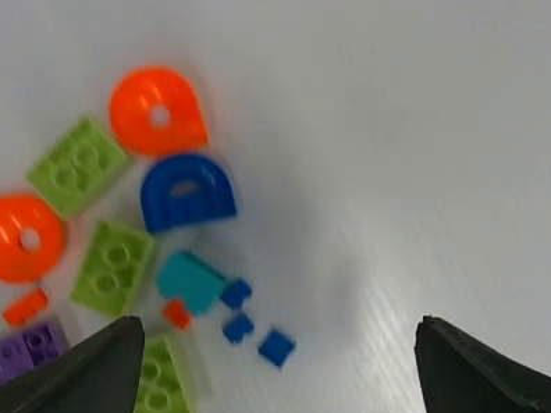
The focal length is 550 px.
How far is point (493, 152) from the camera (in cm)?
30.1
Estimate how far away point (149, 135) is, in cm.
28.9
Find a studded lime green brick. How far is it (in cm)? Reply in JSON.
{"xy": [88, 160], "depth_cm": 28.6}
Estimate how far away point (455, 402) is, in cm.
11.4
